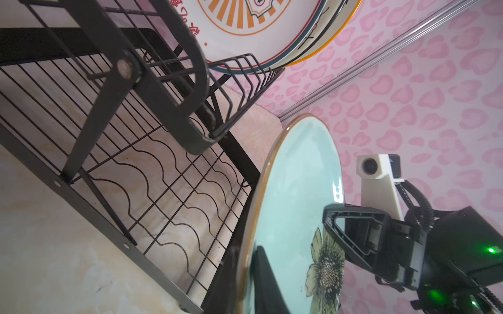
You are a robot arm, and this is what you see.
Tell me: right or left, which direction moves the gripper toward the pale blue-green plate near (299, 185)? Right.
Looking through the camera, how would the pale blue-green plate near (299, 185) have to move, left/right, up/down and forward/back, to end up at the white plate near (234, 27)? 5.7 cm to the left; 15.1 cm up; 3.7 cm forward.
